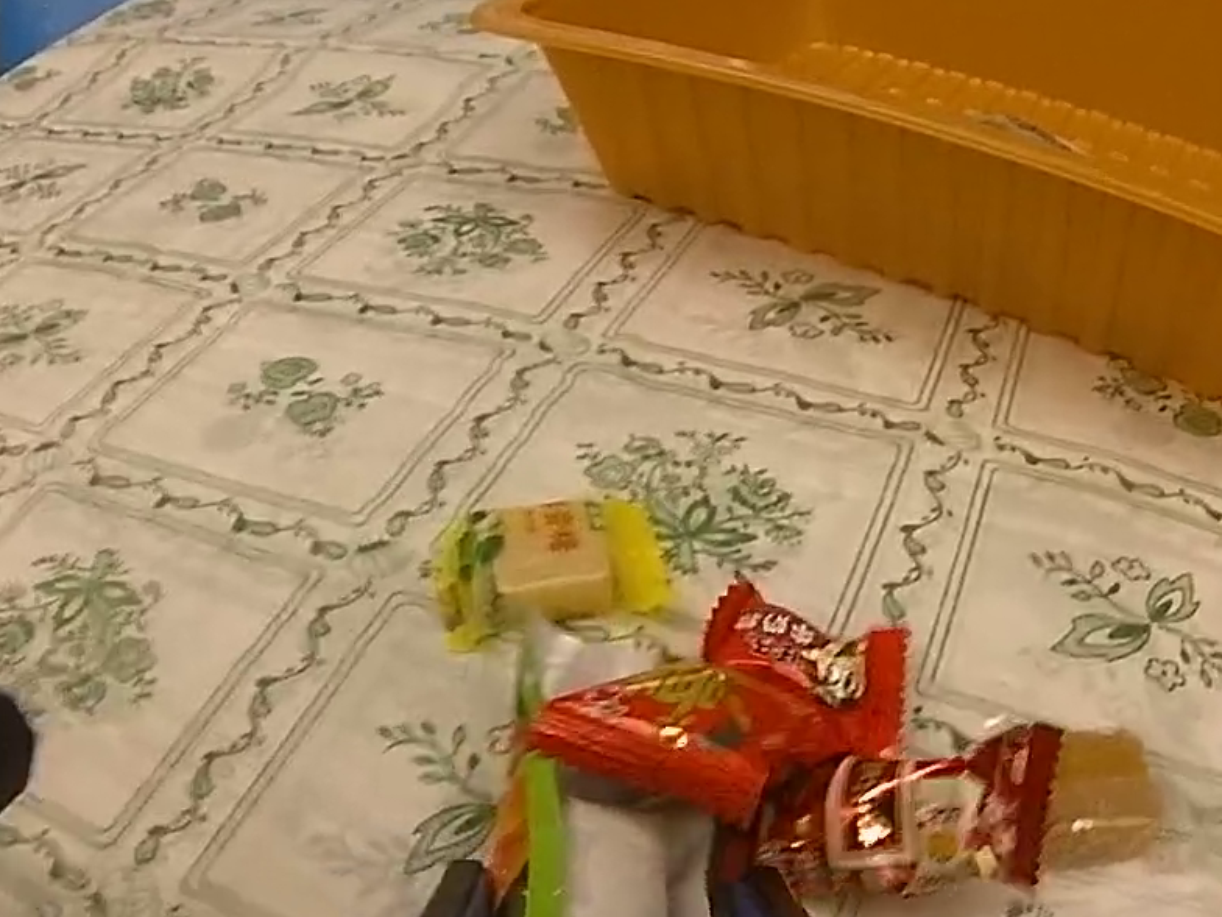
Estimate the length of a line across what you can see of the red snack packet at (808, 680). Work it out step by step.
Real span ~ 3.4 cm
Edge pixels: (703, 647), (904, 711)
Span in the image = sqrt((904 - 703)**2 + (711 - 647)**2) = 211 px
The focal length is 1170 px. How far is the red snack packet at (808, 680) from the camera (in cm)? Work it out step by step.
Depth = focal length * real span / span in the image = 1170 * 3.4 / 211 = 18.9 cm
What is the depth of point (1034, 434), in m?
0.26
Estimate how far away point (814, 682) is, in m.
0.18
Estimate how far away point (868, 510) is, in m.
0.25
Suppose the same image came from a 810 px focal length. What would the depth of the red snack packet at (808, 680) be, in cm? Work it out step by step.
Depth = focal length * real span / span in the image = 810 * 3.4 / 211 = 13.1 cm
